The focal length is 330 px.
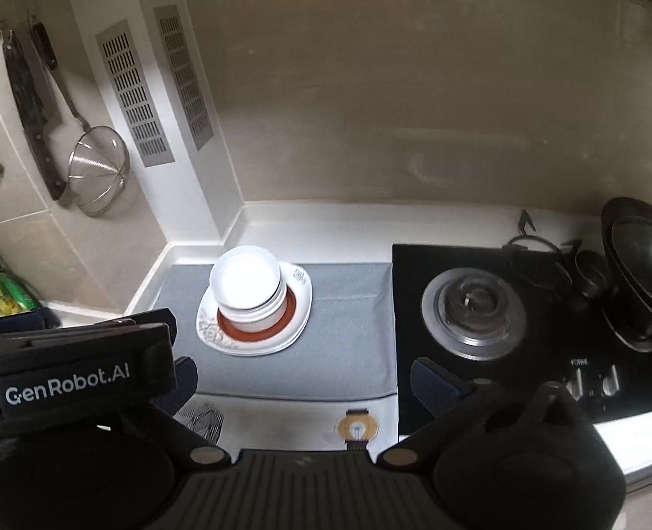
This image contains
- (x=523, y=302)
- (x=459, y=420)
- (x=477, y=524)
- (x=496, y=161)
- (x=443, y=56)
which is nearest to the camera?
(x=477, y=524)

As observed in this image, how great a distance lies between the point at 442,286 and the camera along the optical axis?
24.08 inches

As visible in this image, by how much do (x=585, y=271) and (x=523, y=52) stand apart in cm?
45.8

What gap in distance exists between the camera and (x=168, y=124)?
0.516 m

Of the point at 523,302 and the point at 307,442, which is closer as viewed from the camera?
the point at 307,442

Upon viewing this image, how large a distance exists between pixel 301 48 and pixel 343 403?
624 millimetres

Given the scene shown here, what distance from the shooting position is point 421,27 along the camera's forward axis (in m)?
0.467

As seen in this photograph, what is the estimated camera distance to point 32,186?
1.153ft

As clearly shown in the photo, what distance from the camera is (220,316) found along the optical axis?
588 millimetres

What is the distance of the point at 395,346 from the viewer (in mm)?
531

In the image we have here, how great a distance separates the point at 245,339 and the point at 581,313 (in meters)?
0.664

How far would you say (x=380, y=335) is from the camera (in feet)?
1.815

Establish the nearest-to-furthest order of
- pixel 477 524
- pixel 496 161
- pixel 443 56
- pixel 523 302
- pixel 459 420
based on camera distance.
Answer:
1. pixel 477 524
2. pixel 459 420
3. pixel 443 56
4. pixel 523 302
5. pixel 496 161

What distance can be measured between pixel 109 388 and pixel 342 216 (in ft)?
2.407

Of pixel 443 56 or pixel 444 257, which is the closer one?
pixel 443 56

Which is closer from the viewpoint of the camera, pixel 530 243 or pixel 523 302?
pixel 523 302

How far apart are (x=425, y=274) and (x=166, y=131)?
56.9 centimetres

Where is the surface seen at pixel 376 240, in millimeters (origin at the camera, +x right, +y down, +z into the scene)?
(111, -55, 732)

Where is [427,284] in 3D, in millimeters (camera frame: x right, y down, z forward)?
(198, 36, 622)

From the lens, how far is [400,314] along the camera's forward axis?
582 millimetres

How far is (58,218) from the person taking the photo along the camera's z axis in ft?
1.346

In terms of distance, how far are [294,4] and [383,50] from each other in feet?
0.603

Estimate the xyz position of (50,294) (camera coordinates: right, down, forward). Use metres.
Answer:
(-0.656, 0.061, 0.587)
